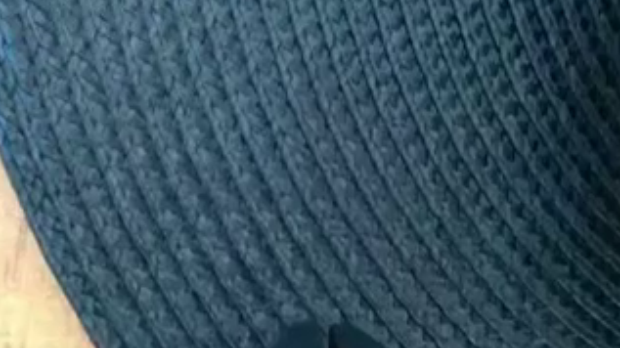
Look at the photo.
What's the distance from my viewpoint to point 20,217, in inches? 4.4 inches.
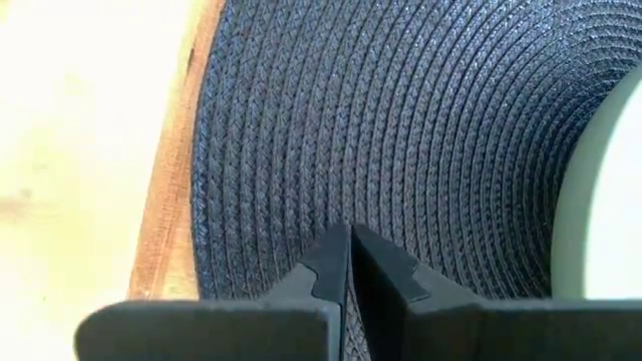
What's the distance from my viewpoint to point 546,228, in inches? 5.6 inches.
